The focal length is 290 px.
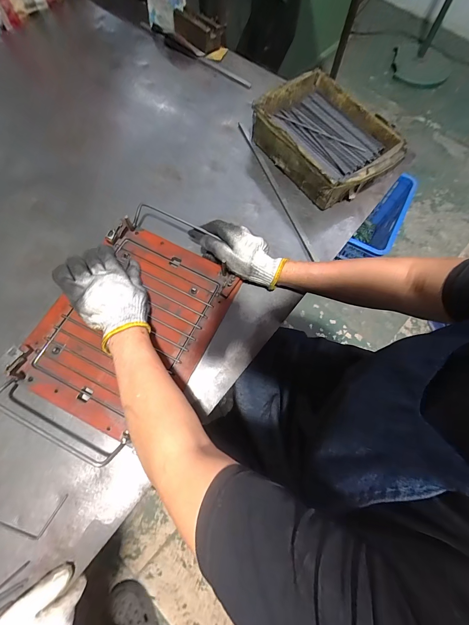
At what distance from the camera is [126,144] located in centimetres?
56.2

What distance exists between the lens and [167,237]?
521 mm

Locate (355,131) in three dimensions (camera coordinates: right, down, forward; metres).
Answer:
(0.222, -0.332, 0.529)

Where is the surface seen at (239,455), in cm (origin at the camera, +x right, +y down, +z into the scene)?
(0.9, 26.7, 53.7)

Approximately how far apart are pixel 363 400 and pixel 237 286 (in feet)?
0.834

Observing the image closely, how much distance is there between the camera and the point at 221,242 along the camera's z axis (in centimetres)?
44.9

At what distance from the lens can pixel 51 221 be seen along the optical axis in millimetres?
507

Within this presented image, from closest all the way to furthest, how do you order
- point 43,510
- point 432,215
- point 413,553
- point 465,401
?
point 413,553 < point 465,401 < point 43,510 < point 432,215

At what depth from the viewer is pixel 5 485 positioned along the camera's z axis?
0.381 m

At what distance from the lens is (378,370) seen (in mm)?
316

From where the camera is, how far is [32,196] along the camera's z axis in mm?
507

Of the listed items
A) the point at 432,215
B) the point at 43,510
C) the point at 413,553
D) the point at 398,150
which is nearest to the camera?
the point at 413,553

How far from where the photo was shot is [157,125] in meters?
0.595

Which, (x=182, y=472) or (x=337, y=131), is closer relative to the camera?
(x=182, y=472)

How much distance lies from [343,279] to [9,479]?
1.750ft

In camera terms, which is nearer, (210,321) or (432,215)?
(210,321)

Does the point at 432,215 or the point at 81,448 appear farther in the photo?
the point at 432,215

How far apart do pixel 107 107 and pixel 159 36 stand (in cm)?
26.0

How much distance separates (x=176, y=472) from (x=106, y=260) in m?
0.336

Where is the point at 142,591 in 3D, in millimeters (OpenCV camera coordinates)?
(-282, 855, 882)

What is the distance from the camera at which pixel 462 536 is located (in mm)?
148

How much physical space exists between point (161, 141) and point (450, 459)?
65.6 cm

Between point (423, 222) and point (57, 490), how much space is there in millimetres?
1679
